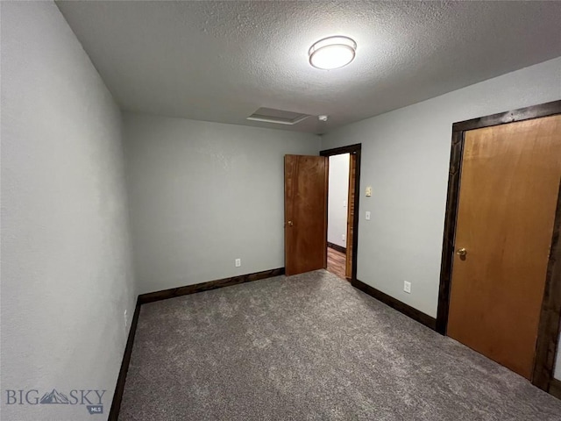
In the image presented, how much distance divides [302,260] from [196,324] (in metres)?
1.92

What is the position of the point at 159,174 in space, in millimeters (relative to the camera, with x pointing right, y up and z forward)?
(-1493, 451, 2889)

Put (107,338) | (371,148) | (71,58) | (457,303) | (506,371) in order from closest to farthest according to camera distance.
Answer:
(71,58) → (107,338) → (506,371) → (457,303) → (371,148)

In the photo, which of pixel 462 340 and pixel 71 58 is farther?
pixel 462 340

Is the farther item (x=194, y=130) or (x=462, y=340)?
(x=194, y=130)

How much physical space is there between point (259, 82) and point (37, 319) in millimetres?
1906

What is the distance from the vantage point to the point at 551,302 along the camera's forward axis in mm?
1635

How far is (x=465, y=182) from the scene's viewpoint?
207cm

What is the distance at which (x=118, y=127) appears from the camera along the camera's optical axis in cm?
240

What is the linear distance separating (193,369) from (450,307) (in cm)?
240

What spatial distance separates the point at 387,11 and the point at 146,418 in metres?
2.71

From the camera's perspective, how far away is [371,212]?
10.1 ft

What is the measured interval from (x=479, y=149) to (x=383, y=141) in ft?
3.34

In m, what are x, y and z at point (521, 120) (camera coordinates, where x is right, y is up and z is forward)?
(1.78, 0.66, 1.72)

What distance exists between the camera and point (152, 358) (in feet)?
6.62

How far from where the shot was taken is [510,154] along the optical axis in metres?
1.80

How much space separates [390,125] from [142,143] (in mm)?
2931

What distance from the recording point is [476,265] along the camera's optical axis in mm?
2041

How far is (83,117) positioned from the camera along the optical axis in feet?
4.42

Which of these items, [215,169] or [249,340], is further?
[215,169]

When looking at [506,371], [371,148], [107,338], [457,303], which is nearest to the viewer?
[107,338]

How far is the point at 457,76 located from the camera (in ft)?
5.97

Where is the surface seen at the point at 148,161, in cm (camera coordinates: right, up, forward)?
(-159, 59, 282)
